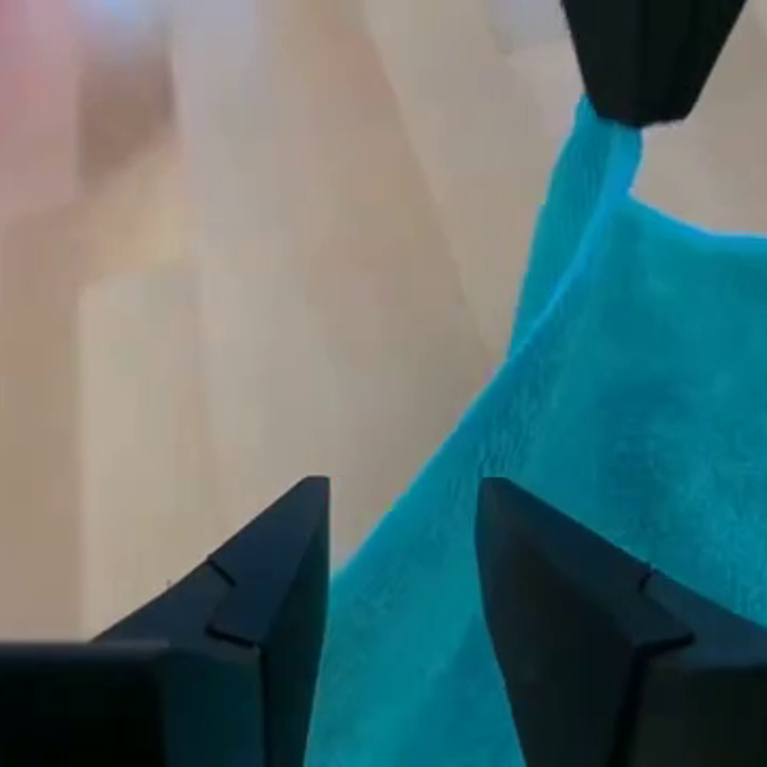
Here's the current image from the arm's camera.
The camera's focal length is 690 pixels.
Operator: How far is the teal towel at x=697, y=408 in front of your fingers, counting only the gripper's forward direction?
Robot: That'd be 8.7 centimeters.
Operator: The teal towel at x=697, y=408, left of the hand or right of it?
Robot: Right.
